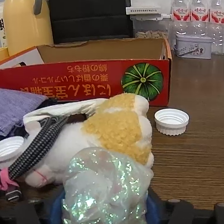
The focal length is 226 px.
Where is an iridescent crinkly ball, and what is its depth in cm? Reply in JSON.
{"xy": [104, 191], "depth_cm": 11.1}
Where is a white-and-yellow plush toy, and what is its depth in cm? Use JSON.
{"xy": [119, 130], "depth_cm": 17.1}
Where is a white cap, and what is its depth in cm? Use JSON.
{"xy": [5, 148], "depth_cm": 20.3}
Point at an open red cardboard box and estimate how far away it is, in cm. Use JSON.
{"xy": [74, 81], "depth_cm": 32.8}
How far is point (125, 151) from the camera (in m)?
0.17
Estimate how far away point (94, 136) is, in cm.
17.3
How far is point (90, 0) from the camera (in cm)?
60.2
